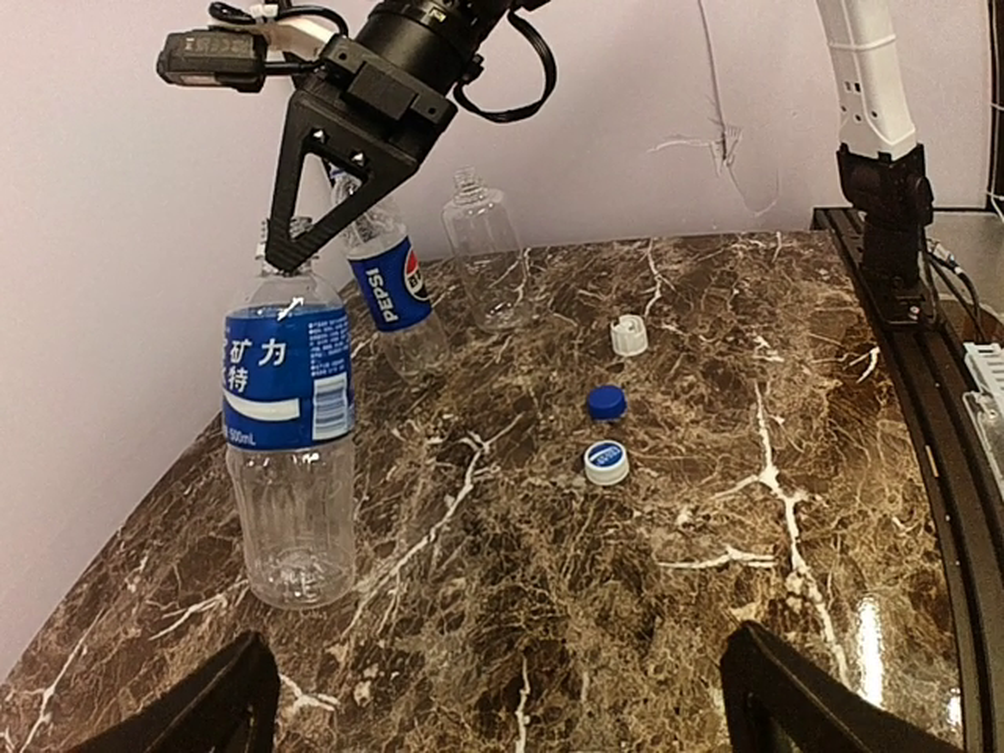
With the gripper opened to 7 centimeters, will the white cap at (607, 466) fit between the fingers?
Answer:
yes
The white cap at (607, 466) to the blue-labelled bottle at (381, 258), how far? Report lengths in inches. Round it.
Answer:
~10 inches
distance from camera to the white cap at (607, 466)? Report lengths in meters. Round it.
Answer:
~0.36 meters
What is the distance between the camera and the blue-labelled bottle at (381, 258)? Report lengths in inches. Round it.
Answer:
~18 inches
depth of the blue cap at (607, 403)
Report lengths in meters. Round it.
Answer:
~0.42 meters
